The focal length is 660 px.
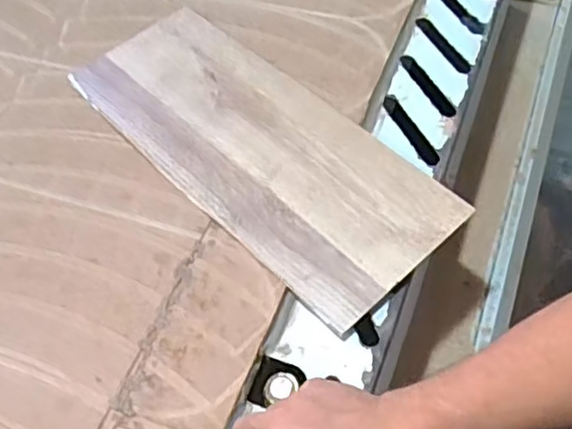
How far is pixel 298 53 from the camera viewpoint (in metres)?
0.895

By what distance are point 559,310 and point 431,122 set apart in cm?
42.2

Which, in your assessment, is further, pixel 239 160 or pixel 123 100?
pixel 123 100

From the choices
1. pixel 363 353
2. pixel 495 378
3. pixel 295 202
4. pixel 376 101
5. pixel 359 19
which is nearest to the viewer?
pixel 495 378

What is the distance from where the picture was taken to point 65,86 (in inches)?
34.97

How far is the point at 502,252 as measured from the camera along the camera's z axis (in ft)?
2.788

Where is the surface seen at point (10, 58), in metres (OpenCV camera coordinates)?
(-0.386, -0.218, 0.943)

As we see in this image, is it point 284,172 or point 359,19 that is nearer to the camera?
point 284,172

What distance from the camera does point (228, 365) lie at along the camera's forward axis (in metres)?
0.642

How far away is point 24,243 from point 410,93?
0.500 m

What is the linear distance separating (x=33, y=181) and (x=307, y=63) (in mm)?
378

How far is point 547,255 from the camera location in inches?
63.99

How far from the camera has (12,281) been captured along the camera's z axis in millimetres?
726

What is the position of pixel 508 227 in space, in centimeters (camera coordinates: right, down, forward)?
(29.8, 1.8, 87.1)

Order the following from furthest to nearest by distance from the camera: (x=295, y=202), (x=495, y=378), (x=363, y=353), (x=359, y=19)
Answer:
(x=359, y=19) → (x=295, y=202) → (x=363, y=353) → (x=495, y=378)

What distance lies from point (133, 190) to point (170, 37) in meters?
0.260

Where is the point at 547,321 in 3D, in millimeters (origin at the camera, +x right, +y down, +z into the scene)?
(175, 72, 436)

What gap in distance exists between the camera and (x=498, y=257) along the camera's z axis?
33.35 inches

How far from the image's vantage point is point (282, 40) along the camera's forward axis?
35.98 inches

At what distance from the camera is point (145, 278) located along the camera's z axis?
71.2 cm

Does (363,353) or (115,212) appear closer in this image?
(363,353)

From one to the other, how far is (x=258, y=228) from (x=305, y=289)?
94 millimetres

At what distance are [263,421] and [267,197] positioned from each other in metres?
0.279
